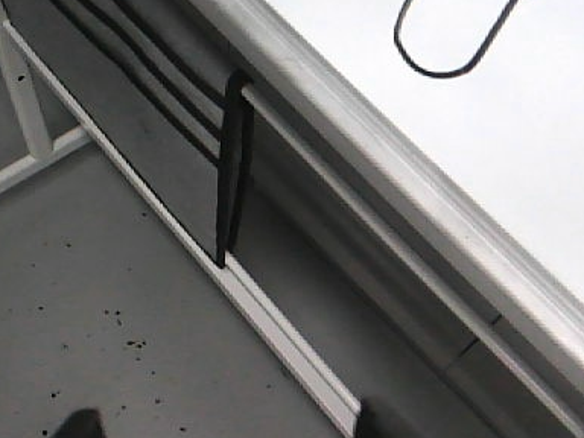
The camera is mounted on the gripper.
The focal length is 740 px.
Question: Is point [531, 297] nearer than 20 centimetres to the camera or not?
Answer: No.

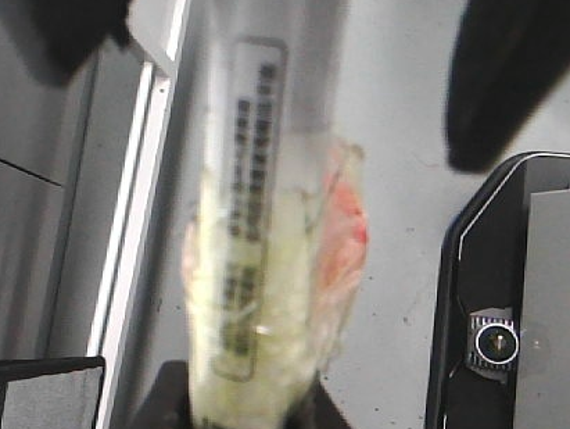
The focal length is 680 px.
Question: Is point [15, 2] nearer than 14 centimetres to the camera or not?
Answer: Yes.

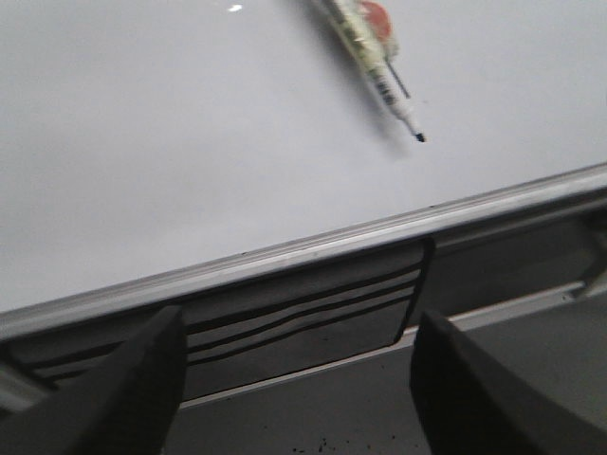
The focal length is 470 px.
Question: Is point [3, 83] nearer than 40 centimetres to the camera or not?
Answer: Yes.

